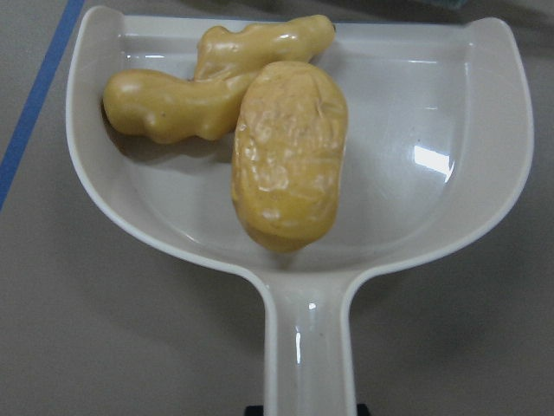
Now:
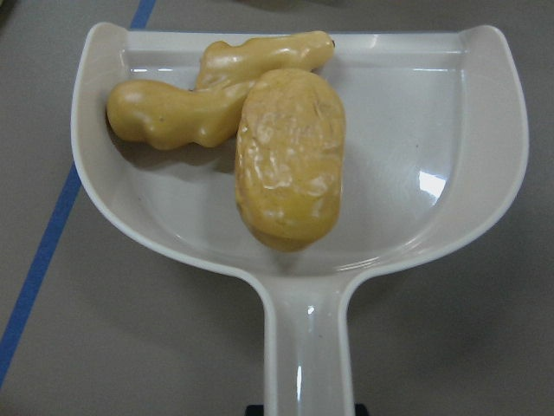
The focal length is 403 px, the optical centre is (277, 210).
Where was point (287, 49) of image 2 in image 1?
moved
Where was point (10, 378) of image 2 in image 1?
out of view
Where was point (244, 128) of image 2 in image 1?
moved
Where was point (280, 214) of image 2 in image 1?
moved
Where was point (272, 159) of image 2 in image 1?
moved
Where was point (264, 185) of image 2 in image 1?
moved
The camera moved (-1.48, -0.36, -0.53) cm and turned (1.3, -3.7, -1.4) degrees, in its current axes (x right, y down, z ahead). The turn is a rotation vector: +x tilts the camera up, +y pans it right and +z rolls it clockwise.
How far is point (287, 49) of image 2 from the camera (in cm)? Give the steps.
In image 1: it moved, so can't triangulate
Depth by eye ≈ 21.7 cm
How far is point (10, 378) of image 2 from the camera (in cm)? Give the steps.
In image 1: out of view, so can't triangulate
Depth by eye ≈ 21.0 cm
